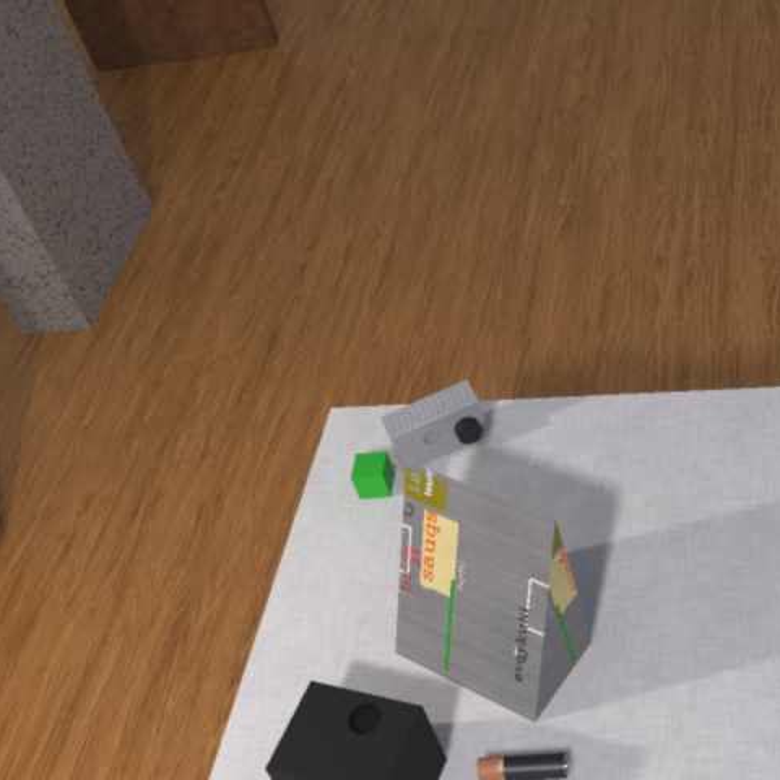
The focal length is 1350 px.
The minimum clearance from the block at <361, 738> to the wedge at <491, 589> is 58 millimetres.
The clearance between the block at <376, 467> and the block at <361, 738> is 245 millimetres.
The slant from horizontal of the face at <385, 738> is 0°.
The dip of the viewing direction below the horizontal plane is 41°.
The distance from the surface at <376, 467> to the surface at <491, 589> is 238 millimetres.
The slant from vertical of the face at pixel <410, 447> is 0°.
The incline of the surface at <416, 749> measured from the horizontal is 90°.
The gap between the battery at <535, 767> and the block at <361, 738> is 29 millimetres.
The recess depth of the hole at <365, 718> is 11 millimetres.
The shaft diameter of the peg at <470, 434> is 24 millimetres.
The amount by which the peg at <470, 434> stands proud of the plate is 11 millimetres.
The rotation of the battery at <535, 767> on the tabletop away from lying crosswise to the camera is 6°.
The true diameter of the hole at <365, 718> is 27 millimetres.
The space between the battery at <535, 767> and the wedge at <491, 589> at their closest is 35 millimetres.
